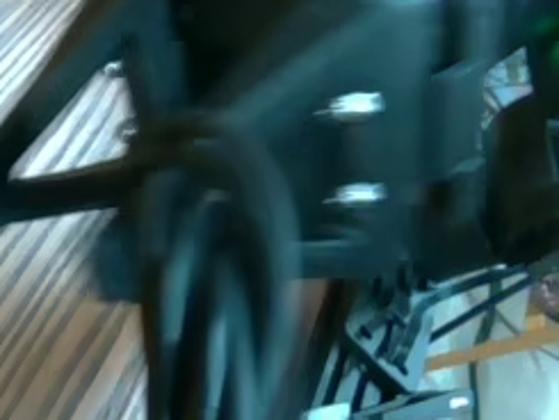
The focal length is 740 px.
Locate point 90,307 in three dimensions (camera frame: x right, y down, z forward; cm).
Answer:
(-8.4, 4.3, 32.1)

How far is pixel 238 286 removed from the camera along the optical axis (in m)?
0.086

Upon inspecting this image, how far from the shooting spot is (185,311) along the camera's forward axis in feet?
0.275

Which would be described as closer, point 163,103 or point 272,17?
point 272,17

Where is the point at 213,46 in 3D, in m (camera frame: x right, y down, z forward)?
(-0.018, -0.042, 0.197)

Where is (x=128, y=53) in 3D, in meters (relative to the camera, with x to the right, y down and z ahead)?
(-0.040, -0.041, 0.196)

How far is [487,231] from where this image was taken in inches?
16.14

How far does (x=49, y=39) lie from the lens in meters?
0.353

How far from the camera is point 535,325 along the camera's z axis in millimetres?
1804

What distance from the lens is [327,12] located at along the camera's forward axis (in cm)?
15.1

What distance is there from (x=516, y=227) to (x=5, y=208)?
0.282m

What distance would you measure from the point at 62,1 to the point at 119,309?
0.516ft

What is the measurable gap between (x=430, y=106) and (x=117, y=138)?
22.9 cm

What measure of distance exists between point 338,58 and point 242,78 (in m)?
0.019

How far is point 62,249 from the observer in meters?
0.319

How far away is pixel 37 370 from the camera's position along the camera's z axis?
0.957 ft

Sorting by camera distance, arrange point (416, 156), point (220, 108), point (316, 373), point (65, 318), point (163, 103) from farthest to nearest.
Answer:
point (316, 373), point (65, 318), point (163, 103), point (416, 156), point (220, 108)

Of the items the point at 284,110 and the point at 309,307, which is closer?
the point at 284,110

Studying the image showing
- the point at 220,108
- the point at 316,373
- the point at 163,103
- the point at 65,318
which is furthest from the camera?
the point at 316,373

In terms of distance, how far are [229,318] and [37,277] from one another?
243 millimetres

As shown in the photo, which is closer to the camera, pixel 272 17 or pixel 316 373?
pixel 272 17

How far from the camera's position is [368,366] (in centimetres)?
40.9

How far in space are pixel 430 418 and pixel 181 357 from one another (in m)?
0.352
